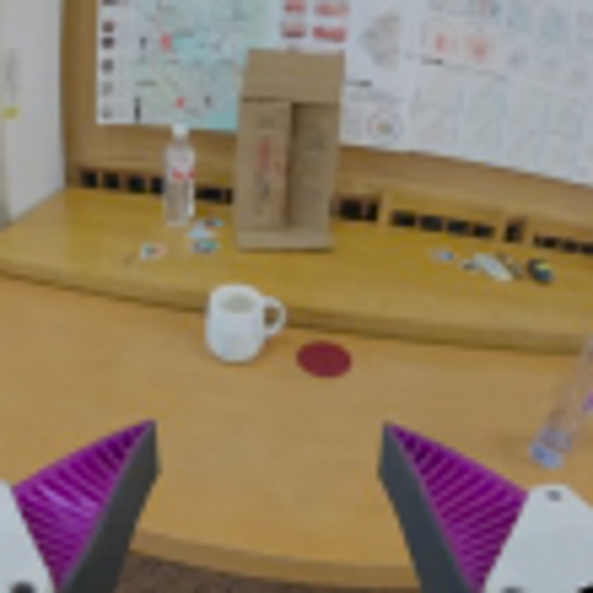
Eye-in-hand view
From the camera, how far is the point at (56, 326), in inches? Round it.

Looks like 29 inches.

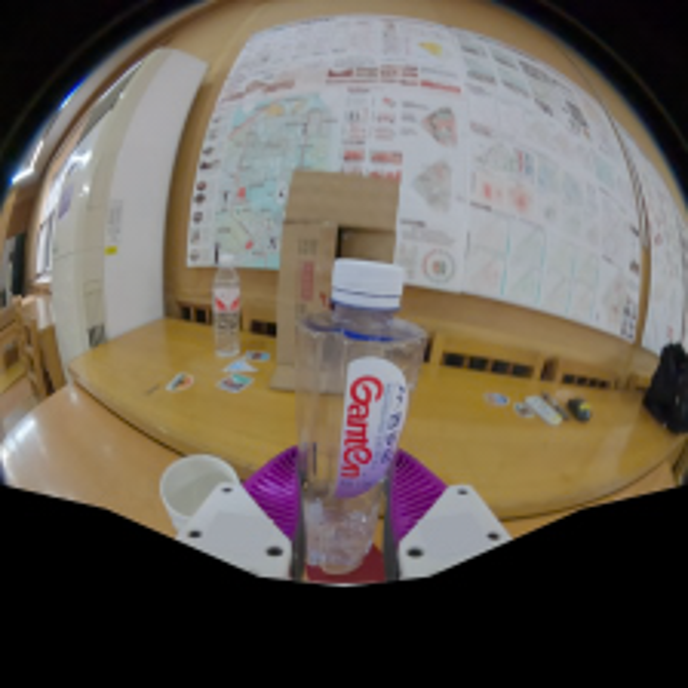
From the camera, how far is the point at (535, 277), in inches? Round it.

Looks like 23 inches.

